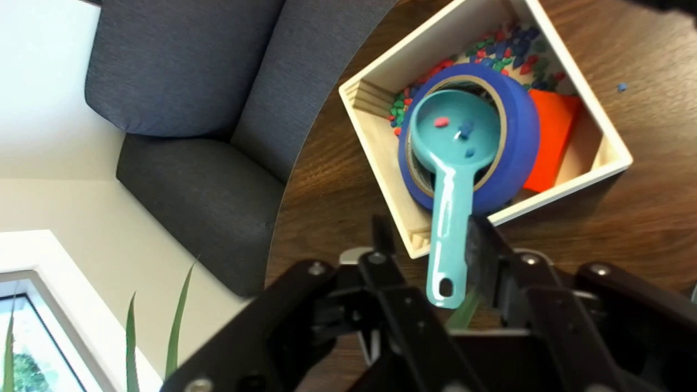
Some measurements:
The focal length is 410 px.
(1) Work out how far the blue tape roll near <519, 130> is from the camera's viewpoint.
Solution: 23.1 centimetres
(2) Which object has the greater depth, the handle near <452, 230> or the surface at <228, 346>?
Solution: the handle near <452, 230>
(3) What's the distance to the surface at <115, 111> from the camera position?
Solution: 118.4 centimetres
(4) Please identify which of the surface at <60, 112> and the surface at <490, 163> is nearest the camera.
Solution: the surface at <490, 163>
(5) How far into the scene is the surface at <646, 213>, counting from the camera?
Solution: 24.3 centimetres
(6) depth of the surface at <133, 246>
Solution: 124.5 centimetres
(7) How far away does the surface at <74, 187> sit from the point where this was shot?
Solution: 137.0 centimetres
